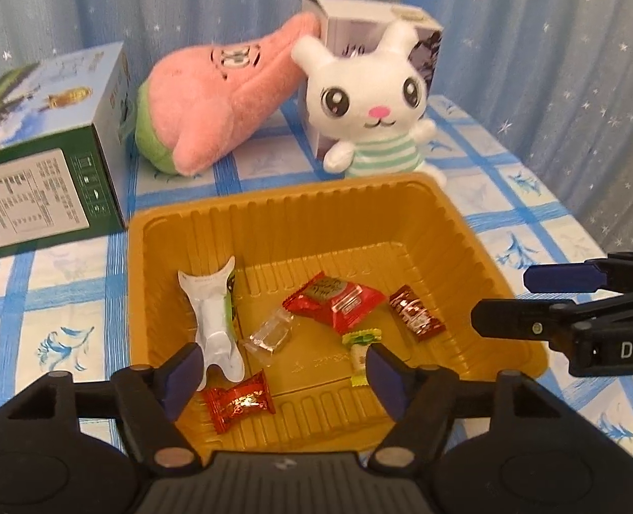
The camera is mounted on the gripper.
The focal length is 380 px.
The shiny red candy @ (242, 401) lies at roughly 0.235 m from the camera.
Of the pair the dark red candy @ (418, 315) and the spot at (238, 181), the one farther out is the spot at (238, 181).
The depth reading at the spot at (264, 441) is 0.237 m.
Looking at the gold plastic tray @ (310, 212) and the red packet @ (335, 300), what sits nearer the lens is the red packet.
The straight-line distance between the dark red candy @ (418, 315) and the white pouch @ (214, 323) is 0.162 m.
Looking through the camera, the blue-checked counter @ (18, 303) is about 0.272 m away.
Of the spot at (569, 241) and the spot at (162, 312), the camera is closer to the spot at (162, 312).
